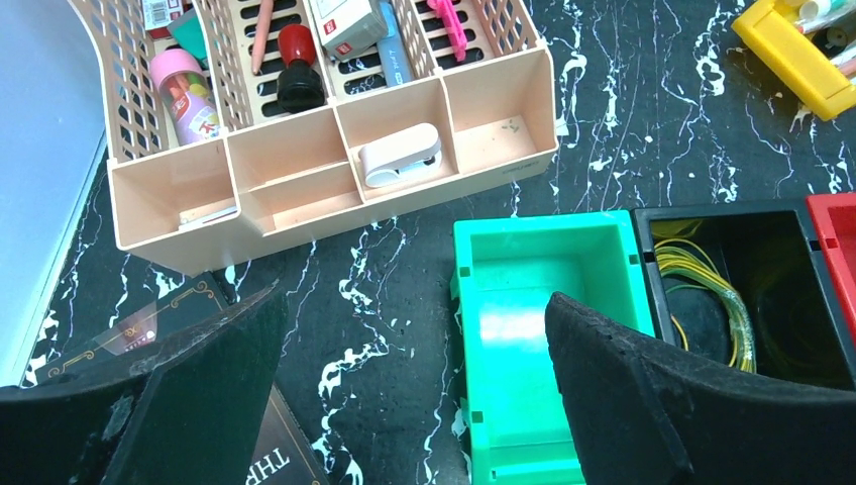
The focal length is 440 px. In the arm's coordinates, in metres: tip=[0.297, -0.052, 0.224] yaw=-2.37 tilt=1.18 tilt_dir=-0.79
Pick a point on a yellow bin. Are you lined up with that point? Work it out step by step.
Yellow bin: pixel (765, 29)
Spot straight below the gripper: (419, 348)
Offset right in the picture ≈ 0.307 m
Offset up in the picture ≈ 0.272 m
Picture right, in the arm's axes = (cos(yaw), sin(yaw)) = (cos(-2.37), sin(-2.37)) = (-0.717, -0.697)
Picture up, in the arm's axes = (-sin(yaw), cos(yaw)) = (0.697, -0.717)
Move = offset right · picture right + offset up · picture up = 0.307 · (-0.717, -0.697) + 0.272 · (0.697, -0.717) = (-0.031, -0.409) m
New position = tip + move = (0.297, -0.052) + (-0.031, -0.409) = (0.266, -0.461) m
Distance to move = √((-0.031)² + (-0.409)²) = 0.410 m
Lined up (within 0.02 m)? 0.410 ≥ 0.02, so no
